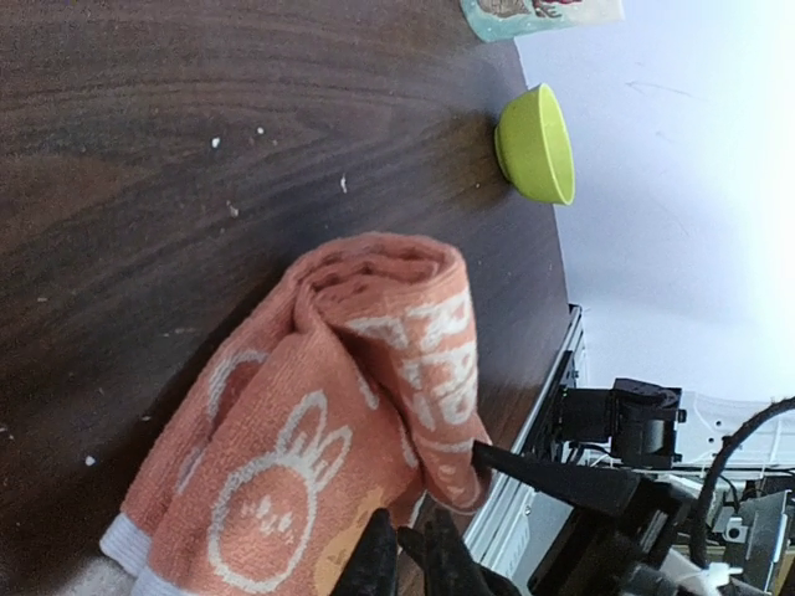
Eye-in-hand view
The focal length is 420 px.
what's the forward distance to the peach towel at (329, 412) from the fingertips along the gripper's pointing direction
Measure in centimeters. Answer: Measured along the approach axis, the fingertips are short of the peach towel at (329, 412) by 4.8 centimeters.
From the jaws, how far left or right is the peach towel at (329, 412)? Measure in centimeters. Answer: The lateral move that lines the hand up with the peach towel at (329, 412) is 2.8 centimeters left.
